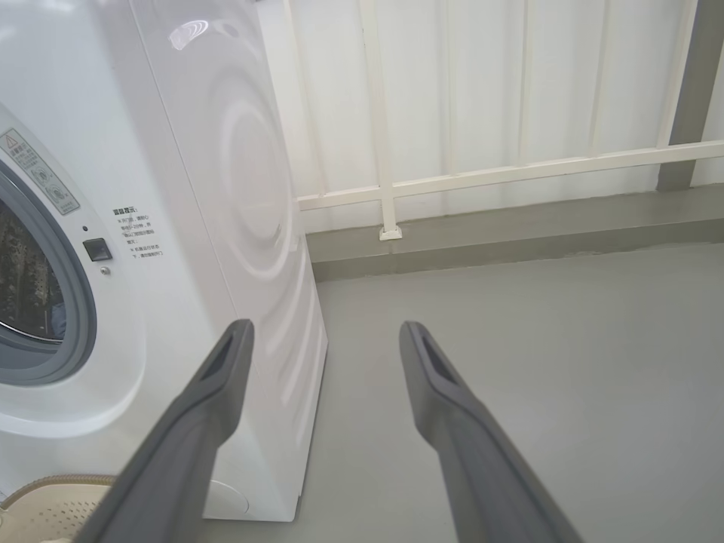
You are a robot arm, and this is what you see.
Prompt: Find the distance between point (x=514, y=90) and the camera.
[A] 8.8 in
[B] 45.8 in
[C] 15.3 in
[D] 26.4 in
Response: [B]

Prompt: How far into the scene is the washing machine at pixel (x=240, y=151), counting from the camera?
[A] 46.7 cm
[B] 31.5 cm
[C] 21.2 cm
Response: [A]

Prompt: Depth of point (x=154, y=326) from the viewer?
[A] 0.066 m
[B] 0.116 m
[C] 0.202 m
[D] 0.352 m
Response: [D]

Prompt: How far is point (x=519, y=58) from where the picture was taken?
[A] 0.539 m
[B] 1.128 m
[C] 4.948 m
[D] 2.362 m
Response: [B]

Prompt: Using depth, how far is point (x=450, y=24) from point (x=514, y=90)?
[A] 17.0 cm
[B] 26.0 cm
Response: [B]

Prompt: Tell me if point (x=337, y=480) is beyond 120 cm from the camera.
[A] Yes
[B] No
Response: [B]

